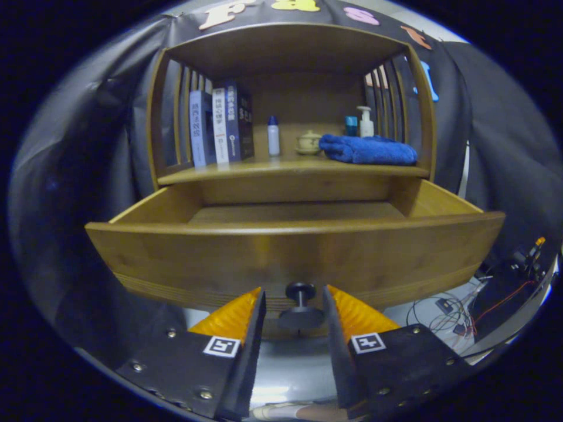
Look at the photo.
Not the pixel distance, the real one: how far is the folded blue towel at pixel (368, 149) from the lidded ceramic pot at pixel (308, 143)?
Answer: 230 mm.
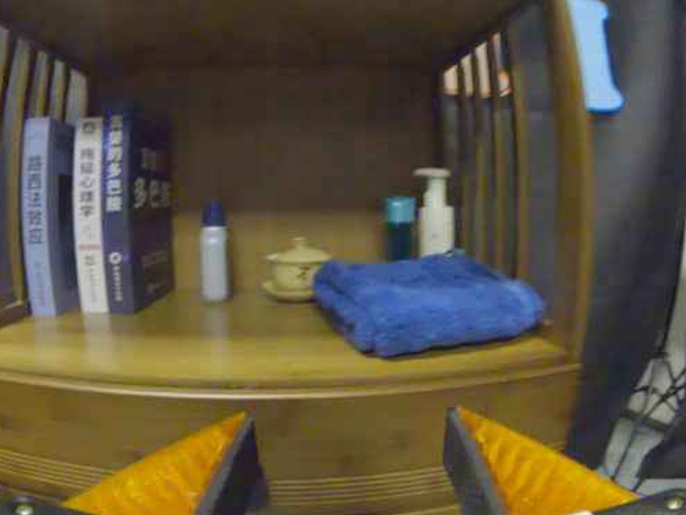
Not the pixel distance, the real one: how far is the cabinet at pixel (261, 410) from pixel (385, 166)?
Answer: 468 mm.
